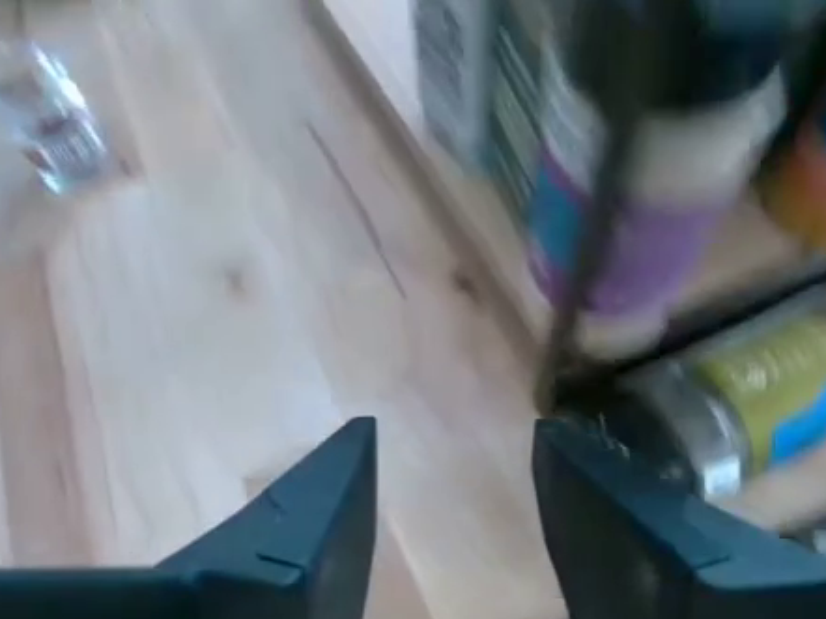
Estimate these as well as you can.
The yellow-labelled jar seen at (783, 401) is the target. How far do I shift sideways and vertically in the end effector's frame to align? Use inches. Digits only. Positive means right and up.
[4, -1]

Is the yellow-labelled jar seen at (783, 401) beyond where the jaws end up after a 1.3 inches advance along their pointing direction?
yes

